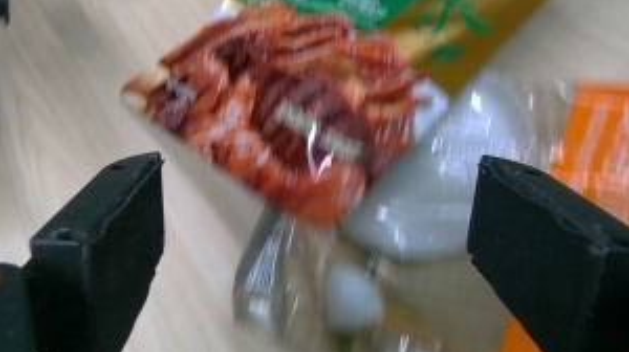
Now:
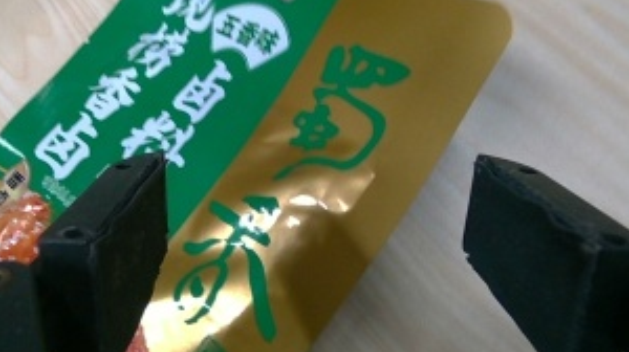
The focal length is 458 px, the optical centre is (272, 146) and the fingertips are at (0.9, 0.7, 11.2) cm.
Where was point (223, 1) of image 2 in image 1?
out of view
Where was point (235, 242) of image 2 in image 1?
[450, 7]
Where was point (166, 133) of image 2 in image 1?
out of view
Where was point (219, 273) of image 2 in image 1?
[441, 19]
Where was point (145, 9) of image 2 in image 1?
out of view
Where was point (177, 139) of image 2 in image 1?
out of view
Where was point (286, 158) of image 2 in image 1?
out of view
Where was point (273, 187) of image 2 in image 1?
out of view
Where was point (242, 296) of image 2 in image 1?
[457, 28]
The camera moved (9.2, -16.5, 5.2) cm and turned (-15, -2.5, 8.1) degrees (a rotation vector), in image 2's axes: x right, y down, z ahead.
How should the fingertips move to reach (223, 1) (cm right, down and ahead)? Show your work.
Same point in image 1: out of view, so can't triangulate
Estimated depth ≈ 18.1 cm
Right of the camera = (x − centre x) × depth / focal length = (223 − 272) × 18.1 / 458 = -1.9 cm
Down from the camera = (y − centre y) × depth / focal length = (1 − 146) × 18.1 / 458 = -5.7 cm
From the fingertips = (right, down, depth) − fingertips = (-1.9, -5.7, 18.1) − (0.9, 0.7, 11.2) = (-2.8, -6.4, 6.9) cm
Would closing now pinch that exact spot? no
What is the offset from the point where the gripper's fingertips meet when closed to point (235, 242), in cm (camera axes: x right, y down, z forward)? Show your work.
Same point in image 1: (450, 7)
Lens distortion: small
Corrected for the turn = (450, 7) rotated by (15, 2.5, -8.1) degrees = (466, -174)
Disparity in y = -174 − 242 = -416 px
Pixels from centre = -174 − 146 = -320 px
Depth = (focal length × move down − pixels from centre × move ahead) / disparity = (458 × (-16.5) − (-320) × 5.2) / (-416) = (-7557 − (-1664)) / (-416) = -5893 / (-416) = 14.2 cm
Right of the camera = (x − centre x) × depth / focal length = (235 − 272) × 14.2 / 458 = -1.1 cm
Down from the camera = (y − centre y) × depth / focal length = (242 − 146) × 14.2 / 458 = 3.0 cm
From the fingertips = (right, down, depth) − fingertips = (-1.1, 3.0, 14.2) − (0.9, 0.7, 11.2) = (-2.0, 2.3, 3.0) cm
Would closing now pinch that exact spot? no
